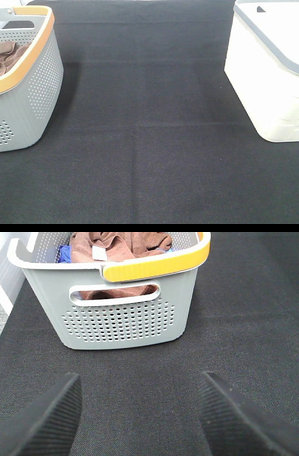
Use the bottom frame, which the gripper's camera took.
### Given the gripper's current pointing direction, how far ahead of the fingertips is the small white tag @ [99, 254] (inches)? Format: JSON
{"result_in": 15.1}

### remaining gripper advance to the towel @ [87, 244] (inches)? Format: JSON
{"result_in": 16.0}

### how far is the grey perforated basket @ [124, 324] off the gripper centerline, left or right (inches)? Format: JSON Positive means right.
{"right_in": -0.7}

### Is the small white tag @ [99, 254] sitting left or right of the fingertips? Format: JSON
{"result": "left"}

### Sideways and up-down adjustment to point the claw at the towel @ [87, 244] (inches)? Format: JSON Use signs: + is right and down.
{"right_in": -3.7, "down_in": -2.0}

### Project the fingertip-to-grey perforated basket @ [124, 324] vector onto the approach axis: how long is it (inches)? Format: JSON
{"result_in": 10.2}

